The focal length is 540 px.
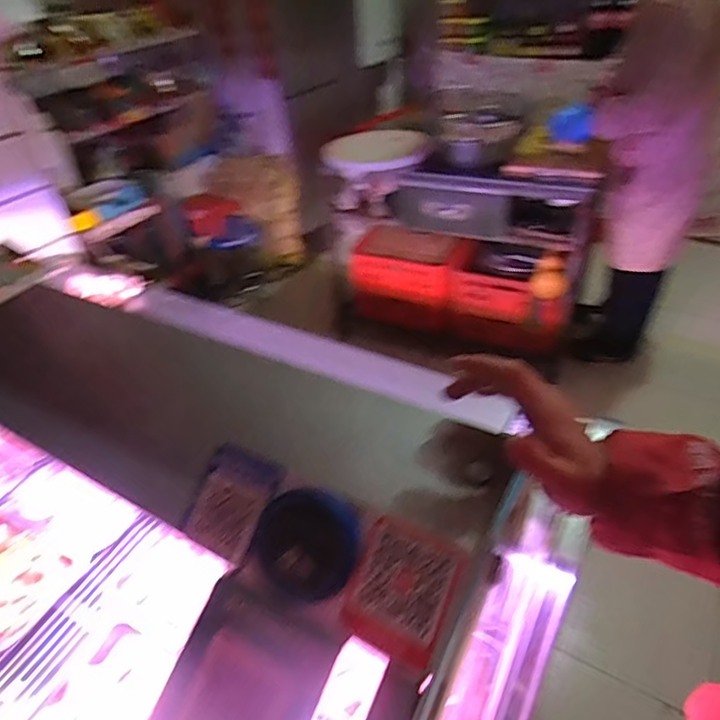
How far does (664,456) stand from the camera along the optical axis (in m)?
0.411

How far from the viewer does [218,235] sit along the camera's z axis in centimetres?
262.3

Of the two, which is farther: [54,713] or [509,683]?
[54,713]

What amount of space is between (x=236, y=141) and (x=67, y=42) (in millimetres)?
774

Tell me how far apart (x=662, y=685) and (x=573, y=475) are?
1287 millimetres

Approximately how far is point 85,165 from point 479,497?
97.44 inches

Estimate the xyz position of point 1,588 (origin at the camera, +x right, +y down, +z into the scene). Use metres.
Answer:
(-0.693, 0.441, 1.051)

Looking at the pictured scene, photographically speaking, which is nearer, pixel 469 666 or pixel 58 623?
pixel 469 666

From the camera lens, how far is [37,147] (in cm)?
146.7

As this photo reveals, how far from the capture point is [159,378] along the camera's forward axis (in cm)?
59.0

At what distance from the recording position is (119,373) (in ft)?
1.987

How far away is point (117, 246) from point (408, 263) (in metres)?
1.079

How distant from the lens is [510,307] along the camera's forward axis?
2.065m

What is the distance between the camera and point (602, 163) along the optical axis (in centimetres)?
195.6

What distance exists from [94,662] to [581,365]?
2.003 meters

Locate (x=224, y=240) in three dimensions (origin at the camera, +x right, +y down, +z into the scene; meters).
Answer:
(-0.658, -0.579, 2.646)

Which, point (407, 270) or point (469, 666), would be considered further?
point (407, 270)

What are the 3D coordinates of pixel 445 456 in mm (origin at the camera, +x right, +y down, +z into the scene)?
(71, 80, 449)

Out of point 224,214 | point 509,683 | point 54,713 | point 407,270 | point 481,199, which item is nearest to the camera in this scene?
point 509,683

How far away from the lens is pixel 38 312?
691 millimetres

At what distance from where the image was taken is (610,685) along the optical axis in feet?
4.426

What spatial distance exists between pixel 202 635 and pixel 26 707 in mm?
756

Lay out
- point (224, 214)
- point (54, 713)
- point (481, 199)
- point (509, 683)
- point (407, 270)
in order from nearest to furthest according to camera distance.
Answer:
1. point (509, 683)
2. point (54, 713)
3. point (481, 199)
4. point (407, 270)
5. point (224, 214)
